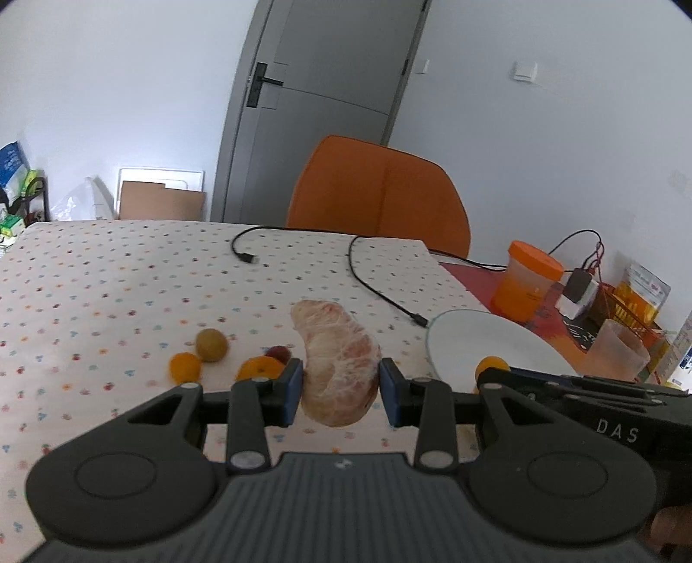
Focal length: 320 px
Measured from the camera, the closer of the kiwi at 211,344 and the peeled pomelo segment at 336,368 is the peeled pomelo segment.
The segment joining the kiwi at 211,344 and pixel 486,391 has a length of 19.8 cm.
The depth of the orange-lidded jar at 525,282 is 42.6 cm.
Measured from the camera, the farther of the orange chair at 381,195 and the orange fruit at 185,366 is the orange chair.
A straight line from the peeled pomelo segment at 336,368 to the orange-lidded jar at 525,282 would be 40.2 cm long.
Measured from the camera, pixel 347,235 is 53.4 cm away.
